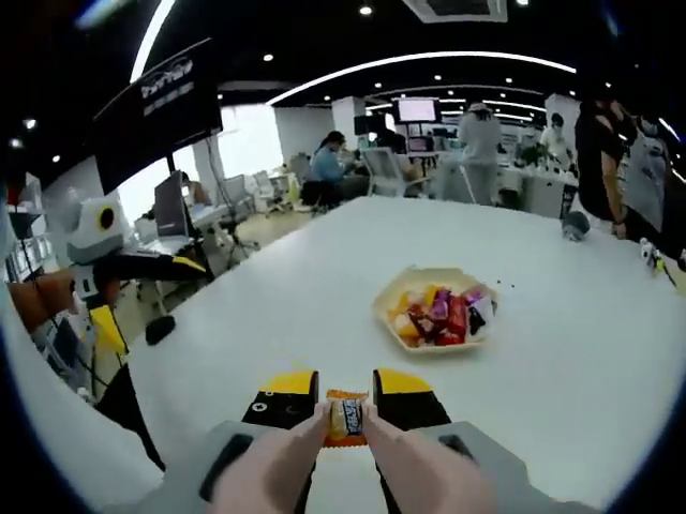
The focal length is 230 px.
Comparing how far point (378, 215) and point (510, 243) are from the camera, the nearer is point (510, 243).
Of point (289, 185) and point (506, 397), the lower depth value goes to point (506, 397).
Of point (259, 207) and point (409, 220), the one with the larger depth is point (259, 207).
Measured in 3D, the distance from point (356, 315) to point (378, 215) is 546 millimetres.
